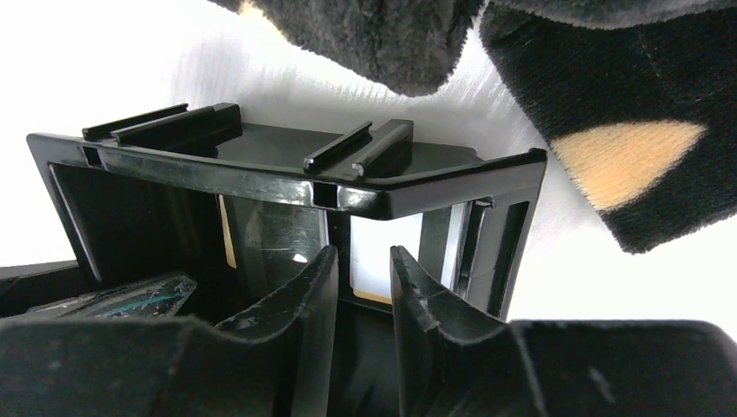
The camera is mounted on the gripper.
Question: is pixel (721, 129) further away than 6.7 cm from cam
Return a boolean.
Answer: True

Question: Determine whether pixel (548, 215) or pixel (393, 258) is closer to the camera. Tell me briefly.
Answer: In the comparison between pixel (548, 215) and pixel (393, 258), the closer to the camera is pixel (393, 258).

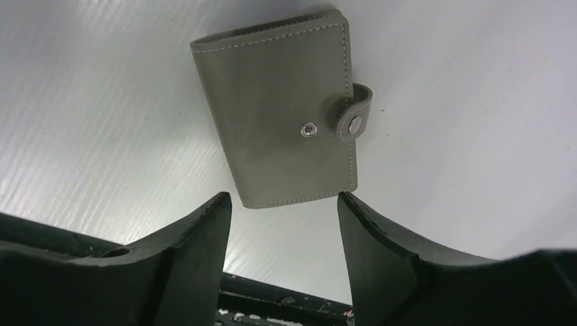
Question: is pixel (339, 265) further away than 21 cm from cam
Return a boolean.
Answer: True

Question: Determine whether pixel (357, 230) or pixel (133, 221) is closer to the camera. Tell me briefly.
Answer: In the comparison between pixel (357, 230) and pixel (133, 221), the closer to the camera is pixel (357, 230).

